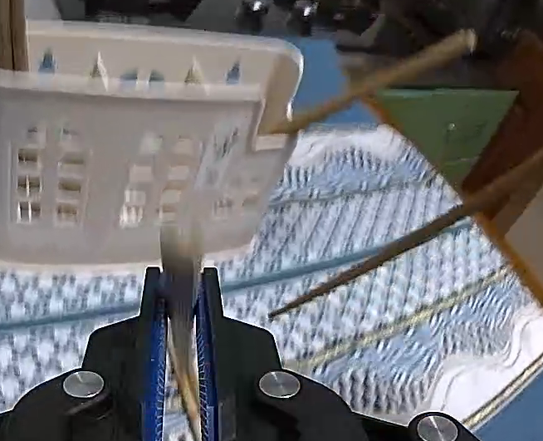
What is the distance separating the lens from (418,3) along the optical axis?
112.9 centimetres

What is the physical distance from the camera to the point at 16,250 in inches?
11.39

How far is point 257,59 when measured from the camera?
32.8cm

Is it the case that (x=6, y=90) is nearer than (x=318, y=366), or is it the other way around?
(x=6, y=90)

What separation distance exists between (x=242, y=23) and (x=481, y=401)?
646 mm

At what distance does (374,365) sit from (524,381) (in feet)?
0.520

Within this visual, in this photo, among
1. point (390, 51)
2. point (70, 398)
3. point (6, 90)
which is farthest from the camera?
point (390, 51)

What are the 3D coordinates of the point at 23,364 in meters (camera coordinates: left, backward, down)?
(0.138, -0.262, 0.087)

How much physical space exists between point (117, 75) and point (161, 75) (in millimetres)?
29

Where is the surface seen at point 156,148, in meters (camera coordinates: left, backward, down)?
(0.061, -0.268, -0.039)

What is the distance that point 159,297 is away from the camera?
0.112 meters

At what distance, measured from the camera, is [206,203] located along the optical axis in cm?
32.1

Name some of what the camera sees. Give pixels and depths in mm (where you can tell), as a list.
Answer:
- wooden chopstick (178, 266)
- white utensil holder (129, 158): 265 mm

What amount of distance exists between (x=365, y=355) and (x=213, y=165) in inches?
7.05

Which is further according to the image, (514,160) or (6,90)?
(514,160)

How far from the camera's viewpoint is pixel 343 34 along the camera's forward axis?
0.899 m

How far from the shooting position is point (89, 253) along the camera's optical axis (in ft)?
1.019

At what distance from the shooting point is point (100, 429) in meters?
0.075
